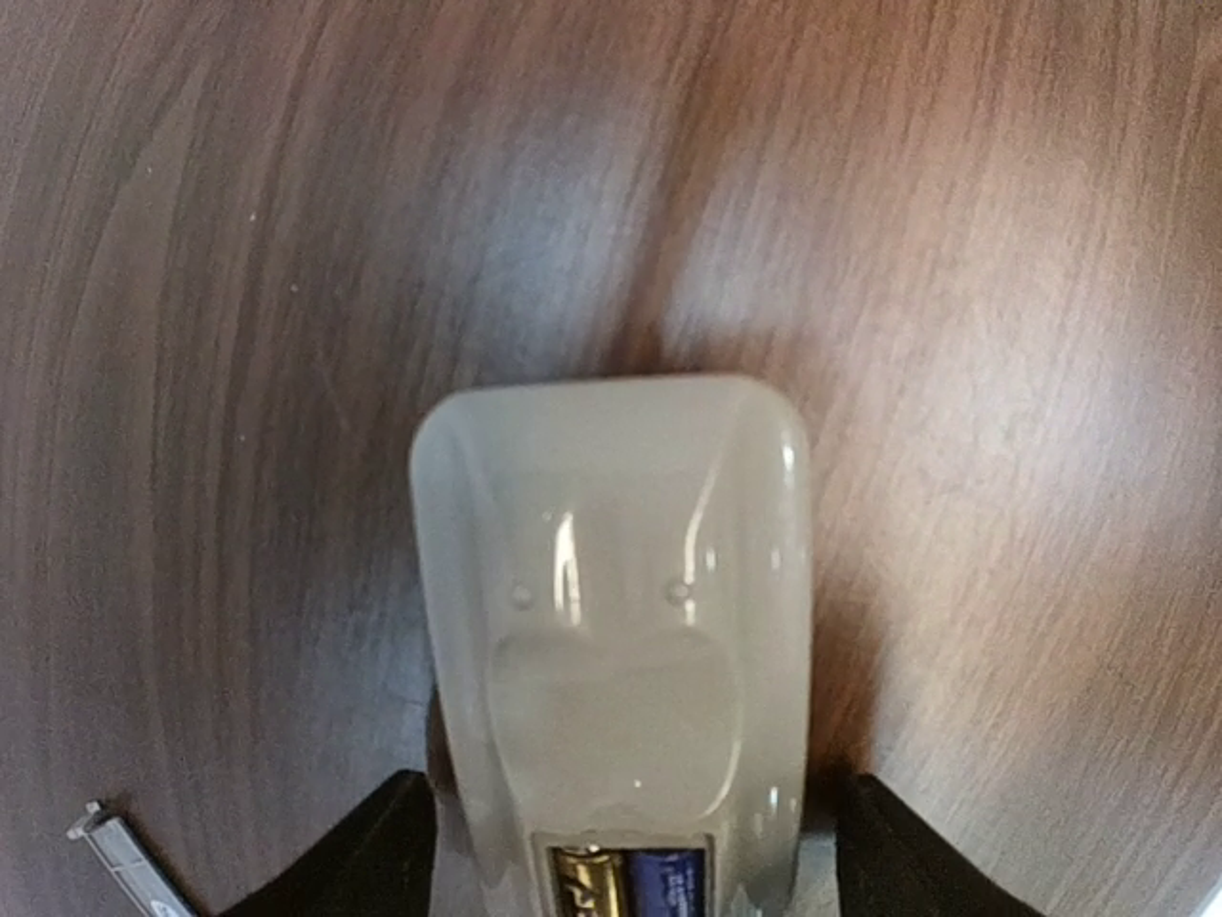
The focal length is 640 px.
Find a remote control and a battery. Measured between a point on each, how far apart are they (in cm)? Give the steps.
Remote control: at (613, 612), depth ≈ 6.9 cm
Battery: at (669, 885), depth ≈ 7.4 cm
Difference in the image plane ≈ 4.0 cm
Depth difference = 7.4 - 6.9 = 0.5 cm
Straight-line distance = sqrt(difference in the image plane^2 + depth difference^2) = sqrt(4.0^2 + 0.5^2) = 4.0 cm
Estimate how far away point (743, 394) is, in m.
0.068
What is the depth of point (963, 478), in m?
0.084
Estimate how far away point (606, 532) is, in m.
0.068
